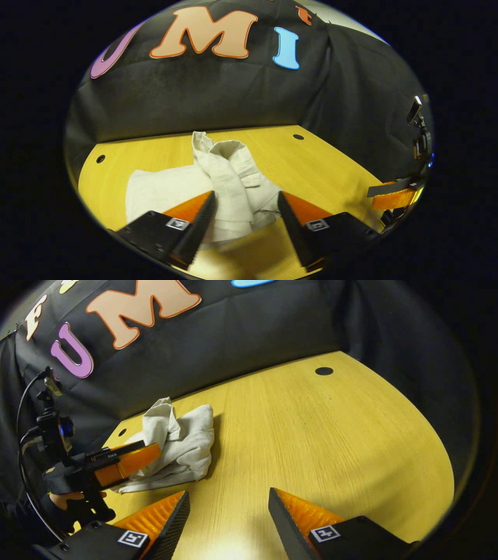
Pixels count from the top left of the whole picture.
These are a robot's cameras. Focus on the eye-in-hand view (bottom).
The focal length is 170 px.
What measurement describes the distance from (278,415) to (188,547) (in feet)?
1.15

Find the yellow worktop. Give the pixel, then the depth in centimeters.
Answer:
(309,440), 29.1 centimeters

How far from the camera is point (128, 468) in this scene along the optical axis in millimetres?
203

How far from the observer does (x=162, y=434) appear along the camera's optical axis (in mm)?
314

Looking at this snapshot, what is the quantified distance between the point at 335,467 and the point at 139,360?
26.87 inches

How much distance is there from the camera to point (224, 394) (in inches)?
21.11

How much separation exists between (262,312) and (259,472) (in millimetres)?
507

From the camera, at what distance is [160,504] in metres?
0.10

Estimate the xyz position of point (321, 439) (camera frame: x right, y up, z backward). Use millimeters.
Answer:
(132, -38, -284)

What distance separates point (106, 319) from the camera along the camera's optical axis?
1.055 feet

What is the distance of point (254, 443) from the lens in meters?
0.34

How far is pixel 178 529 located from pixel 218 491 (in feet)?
0.60

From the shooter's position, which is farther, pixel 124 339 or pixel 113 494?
pixel 124 339

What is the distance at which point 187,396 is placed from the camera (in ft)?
2.12

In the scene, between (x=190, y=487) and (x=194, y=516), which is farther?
(x=190, y=487)

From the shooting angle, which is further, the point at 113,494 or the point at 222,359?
the point at 222,359

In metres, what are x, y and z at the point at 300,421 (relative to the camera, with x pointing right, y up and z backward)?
(0.105, -0.004, -0.337)

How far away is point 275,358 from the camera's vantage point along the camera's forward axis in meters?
0.56

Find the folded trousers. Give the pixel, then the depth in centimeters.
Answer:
(182, 445), 31.1 centimeters
